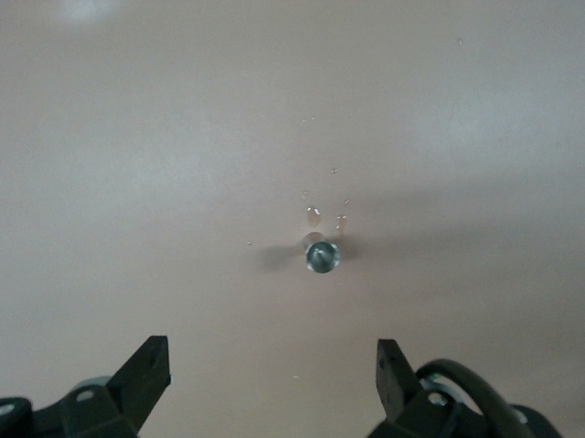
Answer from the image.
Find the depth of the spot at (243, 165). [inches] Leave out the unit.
23.8
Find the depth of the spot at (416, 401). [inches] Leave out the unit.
4.1
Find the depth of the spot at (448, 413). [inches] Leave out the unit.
3.8
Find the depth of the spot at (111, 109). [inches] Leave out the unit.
23.1
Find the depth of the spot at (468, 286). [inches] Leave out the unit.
25.4
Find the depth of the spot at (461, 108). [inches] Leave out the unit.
23.9
